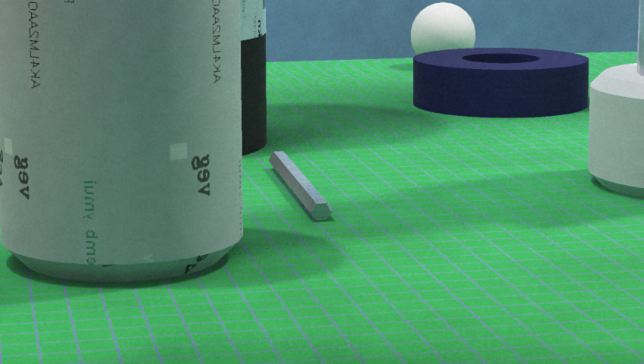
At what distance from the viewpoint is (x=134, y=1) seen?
16.23 inches

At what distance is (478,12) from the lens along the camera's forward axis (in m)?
1.20

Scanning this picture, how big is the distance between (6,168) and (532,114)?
29.4 centimetres

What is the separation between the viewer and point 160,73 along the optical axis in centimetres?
41.8

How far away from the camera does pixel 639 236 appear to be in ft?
1.57

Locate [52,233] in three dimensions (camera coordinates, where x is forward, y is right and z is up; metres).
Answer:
(0.426, -0.066, -0.013)

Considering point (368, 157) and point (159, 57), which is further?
point (368, 157)

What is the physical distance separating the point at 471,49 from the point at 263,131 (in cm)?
15.4

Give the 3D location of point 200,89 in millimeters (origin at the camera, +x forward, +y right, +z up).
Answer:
(425, -30, 23)

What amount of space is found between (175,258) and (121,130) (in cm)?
3.5

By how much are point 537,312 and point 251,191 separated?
0.516 ft

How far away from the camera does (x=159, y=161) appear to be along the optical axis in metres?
0.42

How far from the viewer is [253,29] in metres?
0.60

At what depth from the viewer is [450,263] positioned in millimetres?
449

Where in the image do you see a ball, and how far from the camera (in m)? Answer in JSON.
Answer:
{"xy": [442, 29], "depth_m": 0.807}

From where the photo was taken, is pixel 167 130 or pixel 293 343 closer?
pixel 293 343

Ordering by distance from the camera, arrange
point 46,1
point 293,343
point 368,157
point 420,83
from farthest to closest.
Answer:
1. point 420,83
2. point 368,157
3. point 46,1
4. point 293,343

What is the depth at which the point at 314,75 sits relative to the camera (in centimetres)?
80.0
